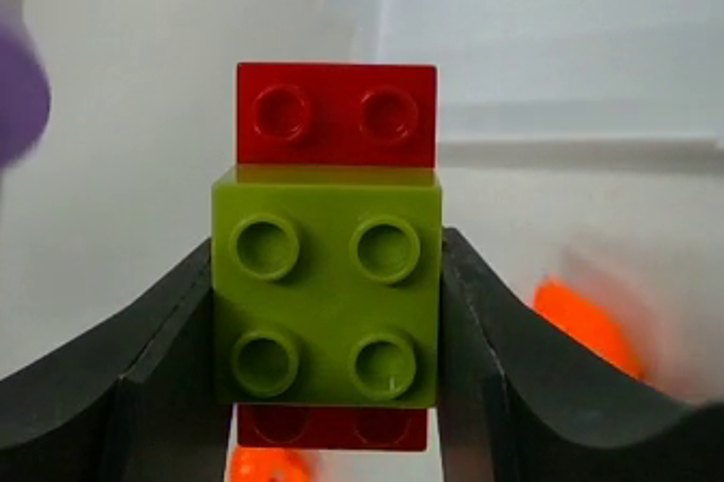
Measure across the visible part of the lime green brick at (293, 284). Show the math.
Physical size ≈ 3.1 cm
Endpoints: (213, 283), (437, 288)
Size in pixels = √((437 - 213)² + (288 - 283)²) = 224 px
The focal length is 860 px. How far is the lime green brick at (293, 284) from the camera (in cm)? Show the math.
Depth = focal length · physical size / size in pixels = 860 · 3.1 / 224 = 11.9 cm
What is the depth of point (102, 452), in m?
0.071
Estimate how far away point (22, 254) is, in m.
0.681
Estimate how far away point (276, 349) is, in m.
0.117
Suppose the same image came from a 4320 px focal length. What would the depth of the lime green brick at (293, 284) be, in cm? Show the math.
Depth = focal length · physical size / size in pixels = 4320 · 3.1 / 224 = 59.8 cm
